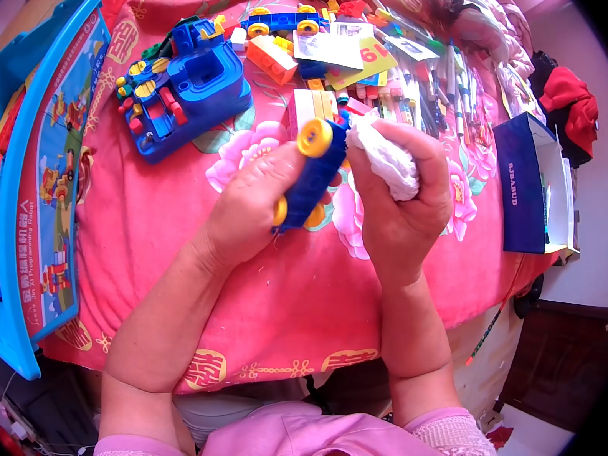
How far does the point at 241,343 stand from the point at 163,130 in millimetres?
227

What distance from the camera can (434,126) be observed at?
0.27 m

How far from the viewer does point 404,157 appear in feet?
0.40

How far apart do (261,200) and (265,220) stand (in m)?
0.01

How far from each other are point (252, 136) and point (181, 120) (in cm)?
7.6

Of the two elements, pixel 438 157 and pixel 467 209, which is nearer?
pixel 438 157

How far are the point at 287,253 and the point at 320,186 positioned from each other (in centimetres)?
7.5

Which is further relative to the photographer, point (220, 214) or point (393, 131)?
point (220, 214)

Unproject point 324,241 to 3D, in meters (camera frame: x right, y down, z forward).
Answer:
(0.020, 0.013, 0.229)

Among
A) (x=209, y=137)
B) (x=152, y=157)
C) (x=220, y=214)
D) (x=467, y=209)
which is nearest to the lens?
(x=220, y=214)

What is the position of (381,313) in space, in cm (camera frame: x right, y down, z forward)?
(8.9, 9.7, 24.5)

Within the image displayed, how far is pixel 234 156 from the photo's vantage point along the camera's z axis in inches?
8.81

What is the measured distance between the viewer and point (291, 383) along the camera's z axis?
63.1 cm

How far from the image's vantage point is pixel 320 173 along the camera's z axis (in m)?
0.18

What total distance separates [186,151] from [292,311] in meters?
0.20

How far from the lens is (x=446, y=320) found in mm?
284

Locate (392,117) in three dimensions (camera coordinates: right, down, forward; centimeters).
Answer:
(11.3, -13.5, 25.6)

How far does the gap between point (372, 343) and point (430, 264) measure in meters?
0.12

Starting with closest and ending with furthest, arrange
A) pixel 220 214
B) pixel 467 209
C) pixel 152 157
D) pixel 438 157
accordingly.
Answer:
pixel 438 157 → pixel 220 214 → pixel 152 157 → pixel 467 209

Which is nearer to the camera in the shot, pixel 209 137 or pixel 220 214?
pixel 220 214

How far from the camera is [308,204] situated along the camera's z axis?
7.76 inches

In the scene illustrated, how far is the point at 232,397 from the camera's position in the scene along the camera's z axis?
391mm

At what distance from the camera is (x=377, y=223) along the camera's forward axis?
0.15 m
